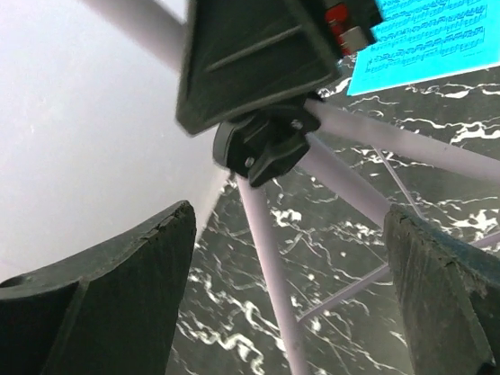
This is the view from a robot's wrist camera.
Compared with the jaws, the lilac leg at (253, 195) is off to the left.
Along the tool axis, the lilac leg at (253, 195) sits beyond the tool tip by 0.037 metres.
